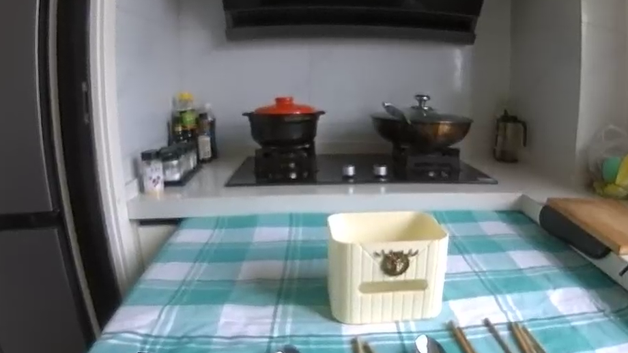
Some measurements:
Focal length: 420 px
Pushing the cream utensil holder seen at (385, 258) to the black pot seen at (271, 129) moves it, in depth from the camera, farther
To place the cream utensil holder seen at (385, 258) at the black pot seen at (271, 129), the robot would have to move it horizontally to the left in the image.
The vertical direction in the picture that takes the black pot seen at (271, 129) to the cream utensil holder seen at (385, 258) is down.
